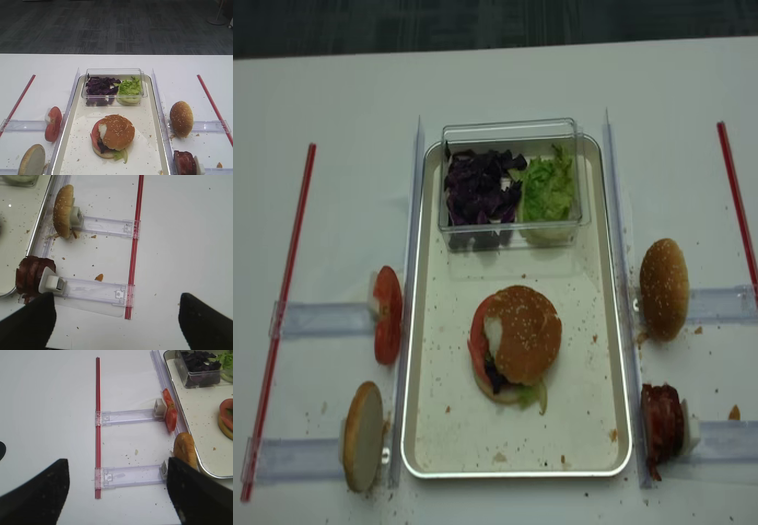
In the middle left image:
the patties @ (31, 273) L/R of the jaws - Left.
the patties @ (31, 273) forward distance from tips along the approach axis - 13.2 centimetres.
